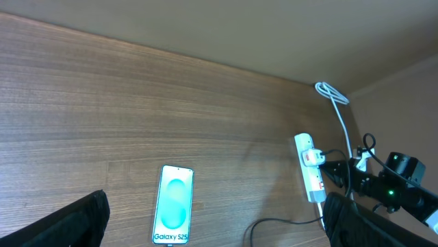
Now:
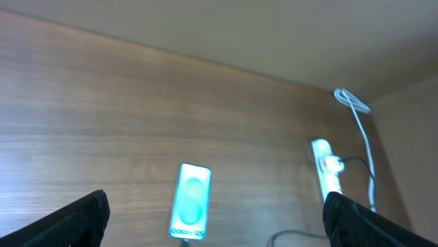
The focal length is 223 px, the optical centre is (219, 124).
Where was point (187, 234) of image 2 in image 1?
[171, 239]
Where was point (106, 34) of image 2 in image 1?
[73, 27]
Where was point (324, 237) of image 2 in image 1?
[307, 228]
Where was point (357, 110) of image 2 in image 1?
[337, 102]
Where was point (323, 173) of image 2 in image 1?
[305, 167]
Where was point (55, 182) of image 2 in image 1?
[20, 195]
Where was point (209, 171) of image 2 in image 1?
[191, 171]
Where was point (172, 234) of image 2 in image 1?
[155, 241]
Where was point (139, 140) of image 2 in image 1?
[116, 142]
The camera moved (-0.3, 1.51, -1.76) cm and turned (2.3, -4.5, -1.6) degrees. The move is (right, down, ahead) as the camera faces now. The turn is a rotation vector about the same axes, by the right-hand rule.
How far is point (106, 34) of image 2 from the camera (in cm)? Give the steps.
Match in image 1: (73, 27)
Lens distortion: small
With the camera's turn undone = (73, 27) rotated by (-2.3, 4.5, 1.6) degrees = (101, 38)
Disparity in x = 101 - 106 = -5 px, too small to triangulate
Depth by eye ≈ 50.6 cm
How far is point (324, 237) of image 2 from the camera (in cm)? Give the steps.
Match in image 1: (307, 228)
Lens distortion: small
With the camera's turn undone = (307, 228) rotated by (-2.3, 4.5, 1.6) degrees = (327, 246)
Disparity in y = 246 - 237 = 9 px, too small to triangulate
Depth by eye ≈ 58.3 cm
